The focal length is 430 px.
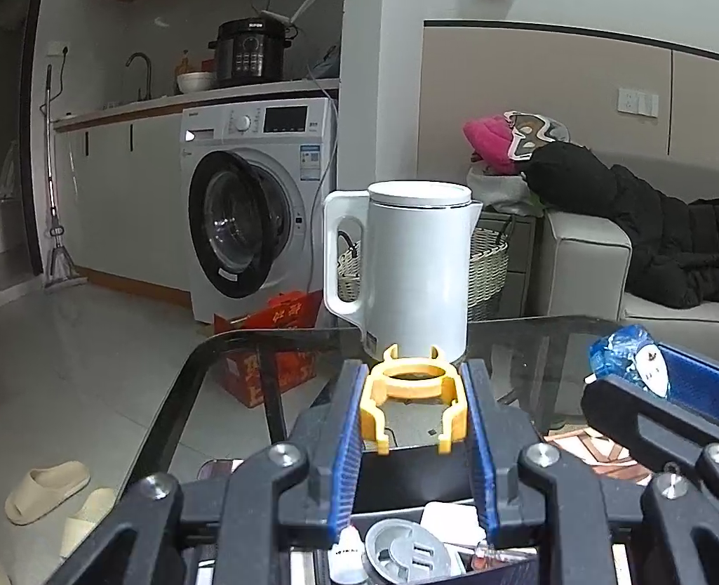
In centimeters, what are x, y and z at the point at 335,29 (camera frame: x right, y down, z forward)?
(-13.5, -113.4, 162.6)

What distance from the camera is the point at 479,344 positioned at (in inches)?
23.54

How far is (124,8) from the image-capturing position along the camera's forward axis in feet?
6.485

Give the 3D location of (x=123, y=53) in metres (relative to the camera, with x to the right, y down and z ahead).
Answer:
(-1.534, -1.426, 2.090)

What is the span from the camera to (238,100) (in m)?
1.362

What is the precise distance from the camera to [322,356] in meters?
0.583

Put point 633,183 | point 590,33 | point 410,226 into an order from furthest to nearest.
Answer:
point 590,33, point 633,183, point 410,226

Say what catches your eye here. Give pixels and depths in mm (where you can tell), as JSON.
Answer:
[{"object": "glass table", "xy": [558, 342]}, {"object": "washing machine", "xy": [257, 222]}, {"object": "white kettle", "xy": [411, 272], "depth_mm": 512}, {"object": "sofa", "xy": [680, 324], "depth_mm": 831}, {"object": "yellow plastic clip", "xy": [410, 387], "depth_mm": 129}]

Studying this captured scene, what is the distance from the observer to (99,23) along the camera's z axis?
186.7cm

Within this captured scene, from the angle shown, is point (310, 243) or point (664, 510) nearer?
point (664, 510)

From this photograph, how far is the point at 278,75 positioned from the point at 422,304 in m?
1.309

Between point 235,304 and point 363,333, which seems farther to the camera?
point 235,304

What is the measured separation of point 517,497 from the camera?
0.238ft

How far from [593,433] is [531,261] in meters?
0.991

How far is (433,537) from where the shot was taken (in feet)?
0.820

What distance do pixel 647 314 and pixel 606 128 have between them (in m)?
0.893

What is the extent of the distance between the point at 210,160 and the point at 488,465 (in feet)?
4.556

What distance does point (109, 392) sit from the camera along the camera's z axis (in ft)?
3.901
